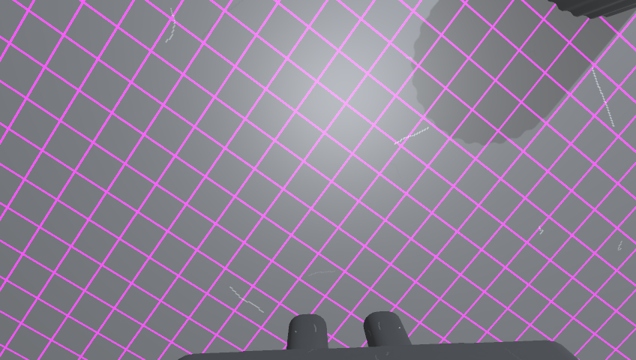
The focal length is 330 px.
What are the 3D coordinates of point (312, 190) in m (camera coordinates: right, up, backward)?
(-0.002, -0.004, -0.131)

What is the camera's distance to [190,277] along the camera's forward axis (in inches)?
5.32

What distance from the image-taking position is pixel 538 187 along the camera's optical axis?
134 mm

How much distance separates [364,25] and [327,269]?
0.10 metres

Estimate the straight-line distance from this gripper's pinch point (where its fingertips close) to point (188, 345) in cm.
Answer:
6.9

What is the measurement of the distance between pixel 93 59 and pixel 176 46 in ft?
0.10

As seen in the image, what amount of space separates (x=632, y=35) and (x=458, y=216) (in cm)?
9.2

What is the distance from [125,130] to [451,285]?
142mm

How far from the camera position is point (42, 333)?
0.449ft

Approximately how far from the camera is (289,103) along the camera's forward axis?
124mm

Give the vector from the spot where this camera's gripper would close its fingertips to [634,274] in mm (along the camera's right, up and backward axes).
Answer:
(125, 12, -22)

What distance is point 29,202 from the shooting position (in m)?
0.13

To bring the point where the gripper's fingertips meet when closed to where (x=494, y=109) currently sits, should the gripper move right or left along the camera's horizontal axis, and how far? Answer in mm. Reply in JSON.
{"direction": "right", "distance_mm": 58}

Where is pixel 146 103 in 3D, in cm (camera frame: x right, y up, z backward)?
(-6.3, 2.8, -12.2)

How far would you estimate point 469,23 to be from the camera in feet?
0.40

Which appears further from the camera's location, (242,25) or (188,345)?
(188,345)

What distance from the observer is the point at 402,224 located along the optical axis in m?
0.13

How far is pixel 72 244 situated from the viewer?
0.13 metres

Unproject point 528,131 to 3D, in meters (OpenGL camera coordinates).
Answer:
(0.082, 0.019, -0.130)

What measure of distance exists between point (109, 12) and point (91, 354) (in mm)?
135

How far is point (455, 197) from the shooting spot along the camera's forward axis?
0.437 ft

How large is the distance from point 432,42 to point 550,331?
0.13 meters

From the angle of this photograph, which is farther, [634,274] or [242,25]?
[634,274]
